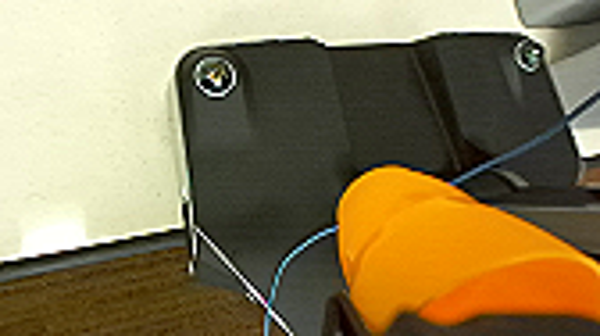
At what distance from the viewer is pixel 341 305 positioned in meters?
0.127

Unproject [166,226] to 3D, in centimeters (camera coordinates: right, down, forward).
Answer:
(-27.5, 12.1, 66.4)

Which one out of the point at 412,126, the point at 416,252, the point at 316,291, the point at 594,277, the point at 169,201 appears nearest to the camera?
the point at 594,277

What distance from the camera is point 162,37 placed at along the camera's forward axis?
706 millimetres

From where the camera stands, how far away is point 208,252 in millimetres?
389

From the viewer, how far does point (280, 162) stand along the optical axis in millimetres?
427

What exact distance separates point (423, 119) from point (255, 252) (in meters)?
0.349

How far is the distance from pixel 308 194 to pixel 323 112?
120 millimetres

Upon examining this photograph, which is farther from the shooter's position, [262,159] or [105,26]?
[105,26]

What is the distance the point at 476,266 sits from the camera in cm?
12.5

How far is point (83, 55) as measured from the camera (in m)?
0.670

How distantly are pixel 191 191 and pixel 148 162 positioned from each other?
325 mm

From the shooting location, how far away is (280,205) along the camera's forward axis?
41.2 centimetres

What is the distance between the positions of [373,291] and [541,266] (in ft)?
0.228

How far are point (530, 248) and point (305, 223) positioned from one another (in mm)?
302

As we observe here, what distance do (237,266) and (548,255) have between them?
1.054 ft

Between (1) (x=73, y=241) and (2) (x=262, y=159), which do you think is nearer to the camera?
(2) (x=262, y=159)

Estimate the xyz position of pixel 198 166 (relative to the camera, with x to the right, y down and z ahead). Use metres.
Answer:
(-0.127, -0.002, 0.405)

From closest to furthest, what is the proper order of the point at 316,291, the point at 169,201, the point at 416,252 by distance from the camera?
the point at 416,252, the point at 316,291, the point at 169,201

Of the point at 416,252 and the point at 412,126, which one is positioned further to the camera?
the point at 412,126

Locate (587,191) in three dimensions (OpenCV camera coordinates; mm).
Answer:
(234, 19, 263)

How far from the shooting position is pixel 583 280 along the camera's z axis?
12.8 cm

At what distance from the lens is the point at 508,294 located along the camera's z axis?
151mm
